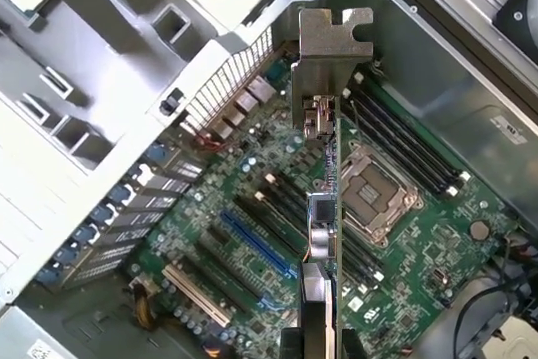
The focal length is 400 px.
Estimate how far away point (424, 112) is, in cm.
39.2
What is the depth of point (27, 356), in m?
0.266
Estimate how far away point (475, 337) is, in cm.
42.7
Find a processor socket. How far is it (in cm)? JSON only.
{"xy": [378, 195], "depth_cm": 41.0}
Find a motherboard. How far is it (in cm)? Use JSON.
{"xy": [425, 224], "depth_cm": 41.3}
